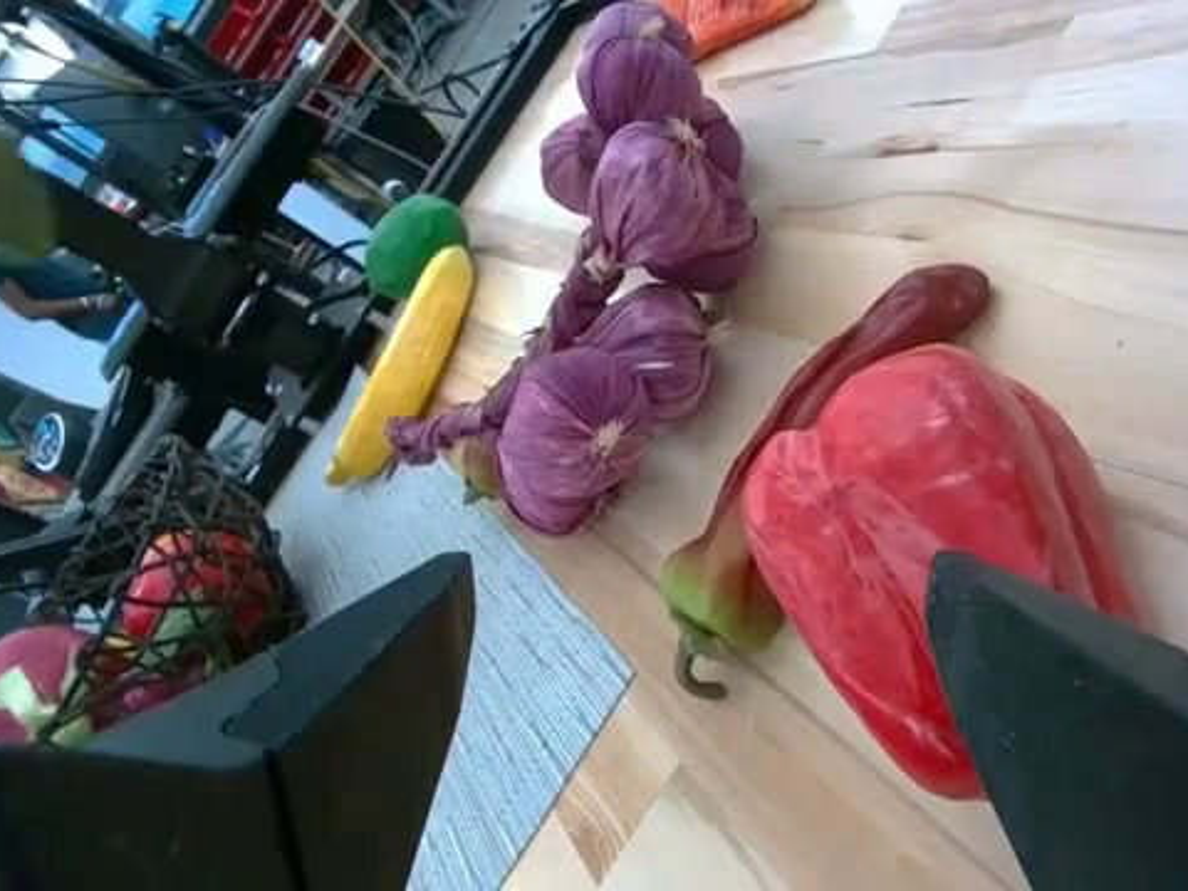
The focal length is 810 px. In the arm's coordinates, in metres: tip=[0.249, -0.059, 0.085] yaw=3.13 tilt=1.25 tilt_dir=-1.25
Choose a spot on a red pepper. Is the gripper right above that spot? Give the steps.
Red pepper: at (916, 533)
Going straight down, the gripper lands at: (885, 692)
Error right in the picture ≈ 0.016 m
Error up in the picture ≈ 0.019 m
Picture right, in the arm's axes = (cos(yaw), sin(yaw)) = (cos(3.13), sin(3.13)) = (-1.000, 0.012)
Picture up, in the arm's axes = (-sin(yaw), cos(yaw)) = (-0.012, -1.000)
Move = error right · picture right + error up · picture up = 0.016 · (-1.000, 0.012) + 0.019 · (-0.012, -1.000) = (-0.016, -0.019) m
New position = tip + move = (0.249, -0.059) + (-0.016, -0.019) = (0.233, -0.078) m
Length of the move = √((-0.016)² + (-0.019)²) = 0.025 m
Lined up (within 0.02 m)? 0.025 ≥ 0.02, so no
